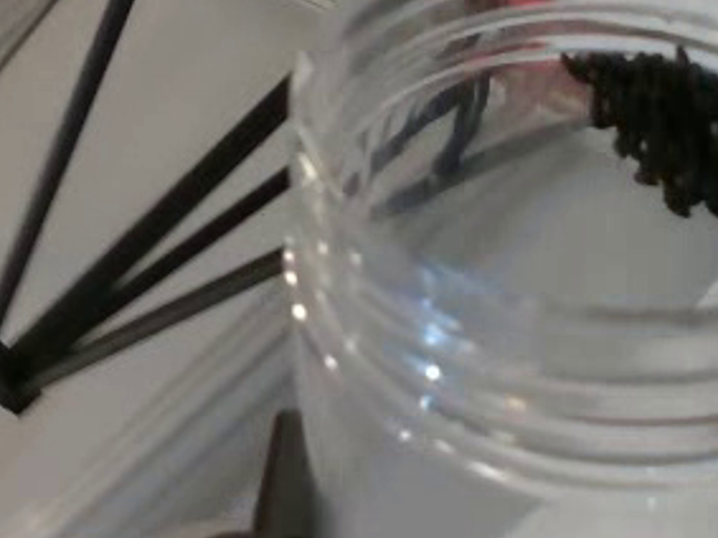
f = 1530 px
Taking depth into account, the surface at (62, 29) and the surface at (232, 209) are 1429 mm apart.
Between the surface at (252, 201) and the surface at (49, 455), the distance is 426 mm.
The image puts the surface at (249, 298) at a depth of 1220 mm.
